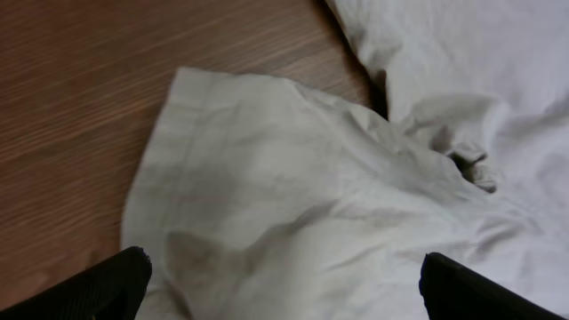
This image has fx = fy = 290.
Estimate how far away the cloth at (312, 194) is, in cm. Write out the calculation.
True size ≈ 33.3 cm
Edges: (130, 194), (507, 194)
Apparent size = 507 - 130 = 377 px
Distance = focal length * true size / apparent size = 290 * 33.3 / 377 = 25.6 cm
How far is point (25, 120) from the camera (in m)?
0.221
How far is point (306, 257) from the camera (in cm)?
24.3
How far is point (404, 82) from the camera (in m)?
0.255
